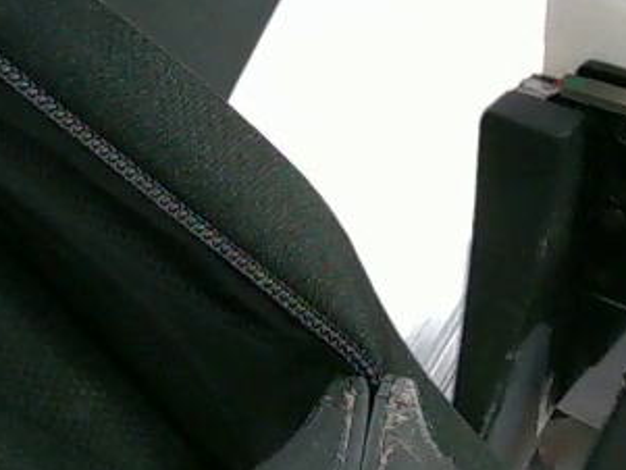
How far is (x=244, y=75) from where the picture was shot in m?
0.389

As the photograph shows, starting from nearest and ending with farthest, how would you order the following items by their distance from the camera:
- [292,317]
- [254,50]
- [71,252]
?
[292,317]
[71,252]
[254,50]

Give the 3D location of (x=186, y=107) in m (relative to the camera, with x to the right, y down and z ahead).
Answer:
(-0.021, -0.022, 0.146)

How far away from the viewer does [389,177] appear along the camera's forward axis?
0.446 meters

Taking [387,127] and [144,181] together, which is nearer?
[144,181]

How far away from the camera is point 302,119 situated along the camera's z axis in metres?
0.410

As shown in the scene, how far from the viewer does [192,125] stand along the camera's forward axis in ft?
0.474

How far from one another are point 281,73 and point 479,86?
17.8 centimetres

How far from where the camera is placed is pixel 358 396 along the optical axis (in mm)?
128

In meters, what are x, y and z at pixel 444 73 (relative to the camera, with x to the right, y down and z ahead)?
(0.082, -0.100, 0.511)

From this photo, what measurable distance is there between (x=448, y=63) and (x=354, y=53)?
0.088 meters

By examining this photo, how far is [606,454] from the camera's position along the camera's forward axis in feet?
0.533

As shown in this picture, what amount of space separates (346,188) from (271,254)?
0.916ft

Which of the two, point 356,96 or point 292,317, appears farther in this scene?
point 356,96

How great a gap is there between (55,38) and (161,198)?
0.032 meters

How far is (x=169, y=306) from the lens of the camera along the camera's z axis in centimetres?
16.6

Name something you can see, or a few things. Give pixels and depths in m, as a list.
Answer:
- zipper (71, 132): 0.145 m
- jacket (9, 319): 0.184 m

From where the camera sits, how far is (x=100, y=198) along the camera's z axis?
0.525 feet
